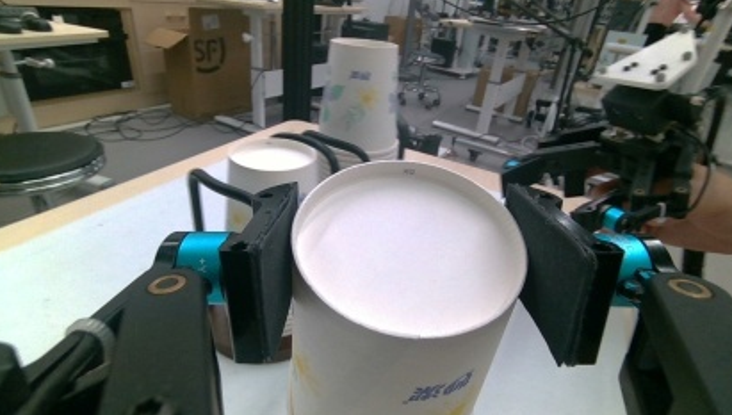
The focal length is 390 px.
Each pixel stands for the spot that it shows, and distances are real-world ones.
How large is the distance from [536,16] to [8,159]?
5.583ft

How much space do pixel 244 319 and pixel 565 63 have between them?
6.257ft

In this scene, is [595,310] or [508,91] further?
[508,91]

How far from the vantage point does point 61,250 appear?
344mm

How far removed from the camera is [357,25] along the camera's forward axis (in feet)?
11.513

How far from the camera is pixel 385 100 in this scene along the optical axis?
0.988ft

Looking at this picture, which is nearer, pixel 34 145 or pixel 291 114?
pixel 34 145

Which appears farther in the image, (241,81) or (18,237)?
(241,81)

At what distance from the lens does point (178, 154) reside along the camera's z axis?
6.536 feet

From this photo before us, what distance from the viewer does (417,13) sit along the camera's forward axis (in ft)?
12.430

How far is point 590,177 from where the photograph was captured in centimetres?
32.6

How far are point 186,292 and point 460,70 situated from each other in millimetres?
4340

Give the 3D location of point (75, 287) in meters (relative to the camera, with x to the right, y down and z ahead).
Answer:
(-0.233, 0.064, 0.307)

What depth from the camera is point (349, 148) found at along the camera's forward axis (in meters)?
0.287

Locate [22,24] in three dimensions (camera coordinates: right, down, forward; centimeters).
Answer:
(-106.7, -56.9, 119.8)

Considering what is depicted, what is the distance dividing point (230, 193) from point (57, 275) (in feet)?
0.726

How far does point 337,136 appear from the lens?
1.006 feet
